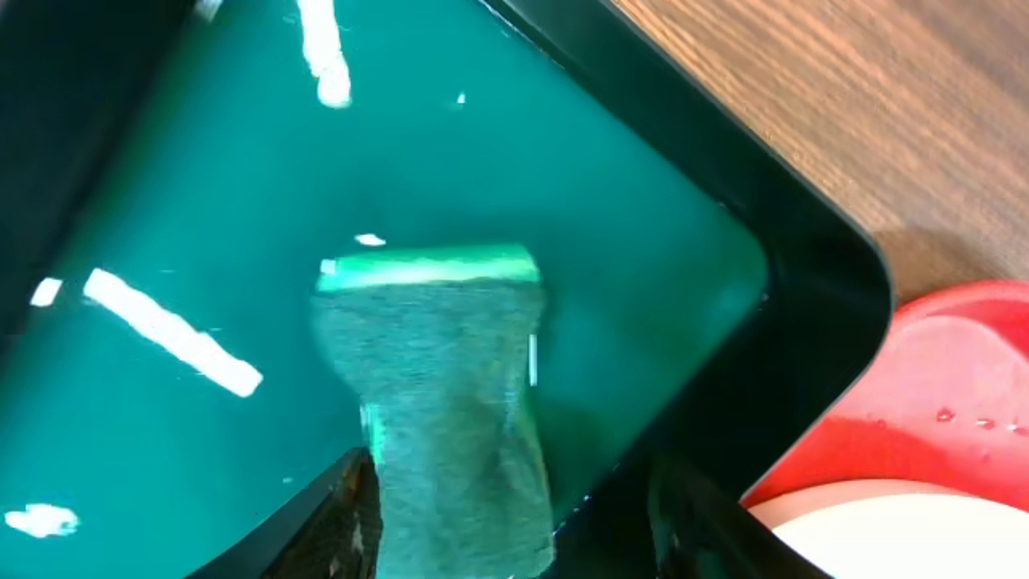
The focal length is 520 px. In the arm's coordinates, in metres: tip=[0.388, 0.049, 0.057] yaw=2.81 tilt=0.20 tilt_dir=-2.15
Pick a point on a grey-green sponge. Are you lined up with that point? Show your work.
Grey-green sponge: pixel (434, 353)
Going straight down, the gripper lands at: (504, 380)
Gap right in the image ≈ -0.017 m
Gap up in the image ≈ 0.008 m
Image right, in the arm's axes = (cos(yaw), sin(yaw)) = (cos(2.81), sin(2.81)) = (-0.946, 0.326)
Image up, in the arm's axes = (-sin(yaw), cos(yaw)) = (-0.326, -0.946)
Move = gap right × image right + gap up × image up = -0.017 × (-0.946, 0.326) + 0.008 × (-0.326, -0.946) = (0.013, -0.013) m
New position = tip + move = (0.388, 0.049) + (0.013, -0.013) = (0.401, 0.036) m
Length of the move = √(0.013² + (-0.013)²) = 0.018 m
Lined up (within 0.02 m)? 0.018 < 0.02, so yes
